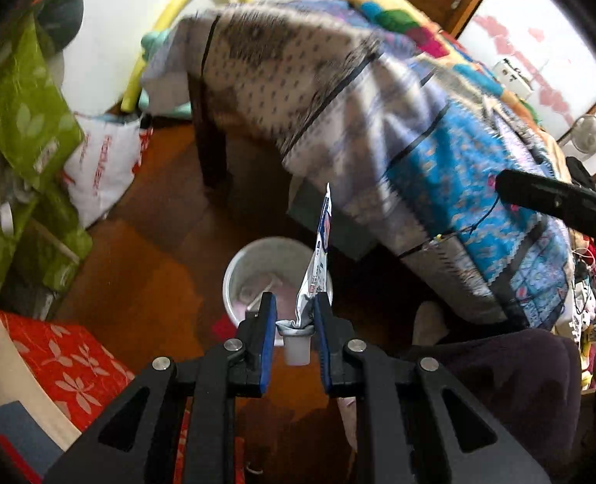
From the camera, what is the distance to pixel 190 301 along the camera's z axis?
20.01 inches

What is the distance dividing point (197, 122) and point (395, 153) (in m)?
0.36

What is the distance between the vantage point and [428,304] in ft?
1.99

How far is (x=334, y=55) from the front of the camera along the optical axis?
0.19 m

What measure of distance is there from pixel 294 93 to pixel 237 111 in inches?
3.85

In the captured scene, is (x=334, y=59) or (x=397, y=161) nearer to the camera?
(x=334, y=59)

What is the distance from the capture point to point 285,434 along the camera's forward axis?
43.5 cm

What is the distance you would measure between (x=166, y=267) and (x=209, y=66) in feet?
1.50

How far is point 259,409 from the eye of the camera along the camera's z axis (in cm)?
45.0

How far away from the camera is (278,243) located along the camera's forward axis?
0.41m

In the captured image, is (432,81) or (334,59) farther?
(432,81)

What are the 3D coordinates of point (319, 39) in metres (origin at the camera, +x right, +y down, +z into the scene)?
(0.023, -0.220, 0.188)

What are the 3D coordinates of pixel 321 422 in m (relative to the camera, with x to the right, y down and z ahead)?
(0.059, 0.447, 0.463)

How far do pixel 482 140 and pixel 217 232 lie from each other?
59.2 cm

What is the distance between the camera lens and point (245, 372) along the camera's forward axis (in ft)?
0.23

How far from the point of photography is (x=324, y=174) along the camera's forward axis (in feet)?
0.89
